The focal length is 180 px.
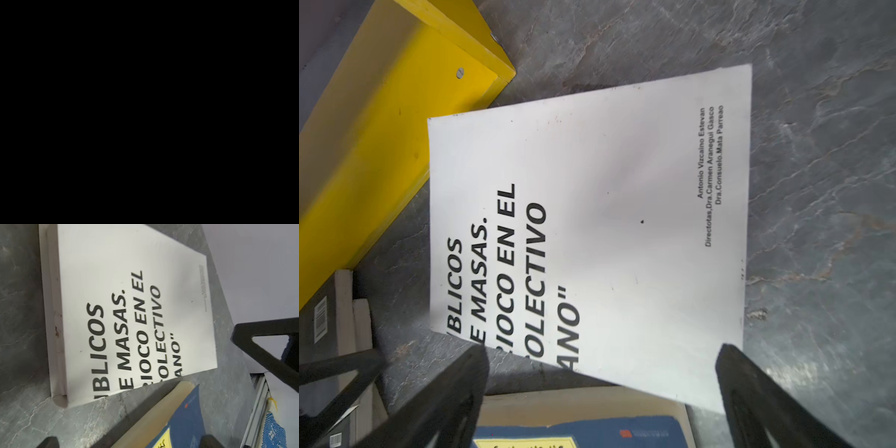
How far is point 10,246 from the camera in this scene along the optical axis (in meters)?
0.142

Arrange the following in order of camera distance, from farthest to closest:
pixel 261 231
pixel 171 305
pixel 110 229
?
pixel 261 231, pixel 171 305, pixel 110 229

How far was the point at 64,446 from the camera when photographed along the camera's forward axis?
147 mm

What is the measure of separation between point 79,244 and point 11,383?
0.115 m

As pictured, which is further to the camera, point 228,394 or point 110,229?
point 228,394

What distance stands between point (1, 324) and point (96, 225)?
109 mm

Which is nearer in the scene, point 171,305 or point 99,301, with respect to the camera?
point 99,301

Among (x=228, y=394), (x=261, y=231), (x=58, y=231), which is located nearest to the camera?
(x=58, y=231)

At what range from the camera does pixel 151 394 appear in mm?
233

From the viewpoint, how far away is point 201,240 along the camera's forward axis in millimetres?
404

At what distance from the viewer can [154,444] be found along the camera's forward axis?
0.621 ft

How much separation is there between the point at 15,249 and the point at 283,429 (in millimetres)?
681

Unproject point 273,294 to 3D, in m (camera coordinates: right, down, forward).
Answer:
(0.275, -0.087, 0.455)

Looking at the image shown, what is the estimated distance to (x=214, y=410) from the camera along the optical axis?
0.334m

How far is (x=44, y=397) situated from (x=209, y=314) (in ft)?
0.755

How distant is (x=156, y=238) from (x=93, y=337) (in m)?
0.135

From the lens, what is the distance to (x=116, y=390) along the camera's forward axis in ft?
0.487

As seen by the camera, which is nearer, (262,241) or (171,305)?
(171,305)

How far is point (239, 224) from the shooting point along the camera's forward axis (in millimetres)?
420

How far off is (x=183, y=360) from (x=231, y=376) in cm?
22.9

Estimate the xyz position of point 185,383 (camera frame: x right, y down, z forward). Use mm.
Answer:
(50, 64, 269)

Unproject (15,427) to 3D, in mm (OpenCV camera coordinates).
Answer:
(-102, 65, 124)

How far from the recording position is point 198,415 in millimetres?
265
